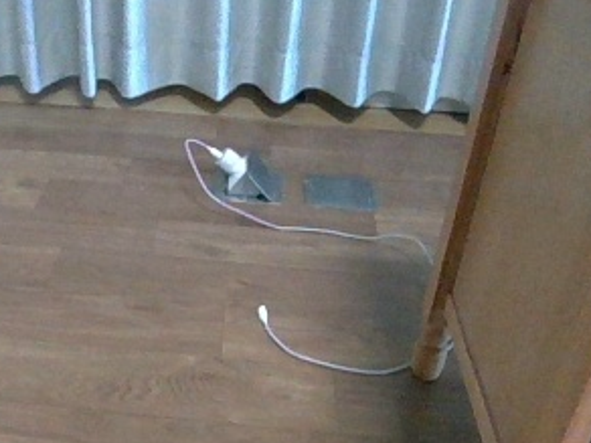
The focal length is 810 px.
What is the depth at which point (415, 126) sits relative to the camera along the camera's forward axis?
1805 millimetres

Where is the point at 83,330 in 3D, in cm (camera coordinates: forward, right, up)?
(101.3, -27.2, -14.0)

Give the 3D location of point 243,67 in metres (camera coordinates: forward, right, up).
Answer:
(1.725, -0.112, 0.319)

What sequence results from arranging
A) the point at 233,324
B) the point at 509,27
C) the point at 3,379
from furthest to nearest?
the point at 233,324, the point at 3,379, the point at 509,27

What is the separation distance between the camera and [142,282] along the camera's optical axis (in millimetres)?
1131

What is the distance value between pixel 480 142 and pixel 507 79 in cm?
7.0

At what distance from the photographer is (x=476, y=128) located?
2.778 feet

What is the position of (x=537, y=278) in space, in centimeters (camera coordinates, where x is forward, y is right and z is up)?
(65.6, 18.3, -4.5)

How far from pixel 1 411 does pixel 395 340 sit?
20.19 inches

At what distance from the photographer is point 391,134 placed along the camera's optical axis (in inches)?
68.61

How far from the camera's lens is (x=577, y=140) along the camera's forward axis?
59.9 centimetres

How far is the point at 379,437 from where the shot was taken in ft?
2.996

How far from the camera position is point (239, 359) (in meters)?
1.006

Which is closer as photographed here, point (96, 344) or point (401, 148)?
point (96, 344)

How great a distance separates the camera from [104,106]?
1707 millimetres

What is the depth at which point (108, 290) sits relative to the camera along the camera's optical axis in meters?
1.099

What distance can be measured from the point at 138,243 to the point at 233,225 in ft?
0.550

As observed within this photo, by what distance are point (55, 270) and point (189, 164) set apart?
43.4cm

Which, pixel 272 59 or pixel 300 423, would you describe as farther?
pixel 272 59

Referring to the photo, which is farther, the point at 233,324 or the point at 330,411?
the point at 233,324

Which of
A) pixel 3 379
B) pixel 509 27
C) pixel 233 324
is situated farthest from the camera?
pixel 233 324

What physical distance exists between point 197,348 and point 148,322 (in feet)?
0.268

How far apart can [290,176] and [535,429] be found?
943mm
